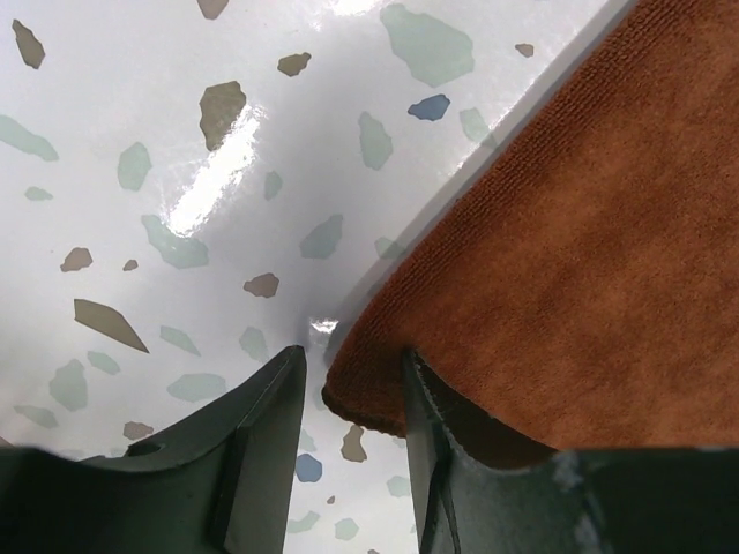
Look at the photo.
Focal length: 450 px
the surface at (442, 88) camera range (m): 0.121
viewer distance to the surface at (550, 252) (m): 0.139
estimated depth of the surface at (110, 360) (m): 0.152
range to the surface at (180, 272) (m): 0.140
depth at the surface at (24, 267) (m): 0.136
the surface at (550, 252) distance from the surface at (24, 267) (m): 0.161
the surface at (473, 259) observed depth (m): 0.137
